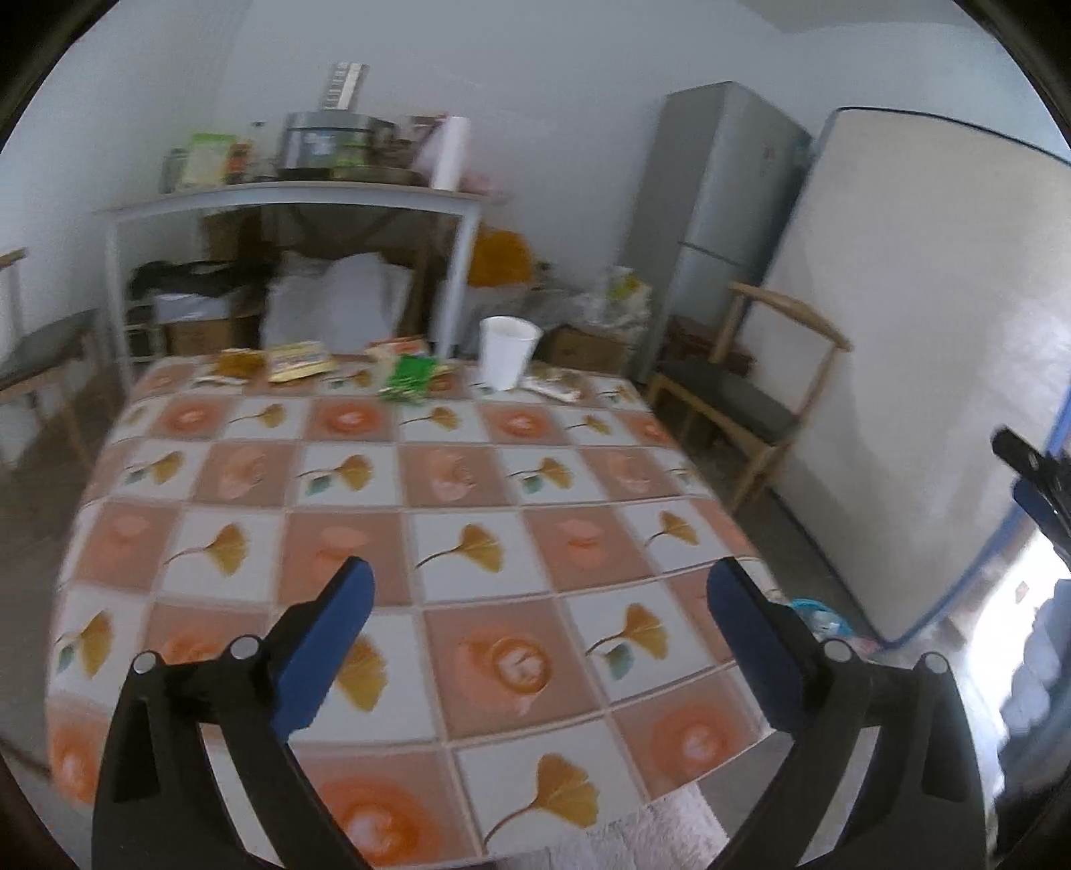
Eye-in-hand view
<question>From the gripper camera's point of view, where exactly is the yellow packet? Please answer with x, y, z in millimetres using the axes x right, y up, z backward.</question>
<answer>[-300, 113, -450]</answer>
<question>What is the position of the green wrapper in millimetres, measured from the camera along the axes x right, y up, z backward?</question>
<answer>[-149, 86, -468]</answer>
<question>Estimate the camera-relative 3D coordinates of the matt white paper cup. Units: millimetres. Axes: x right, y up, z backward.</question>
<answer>[-37, 128, -519]</answer>
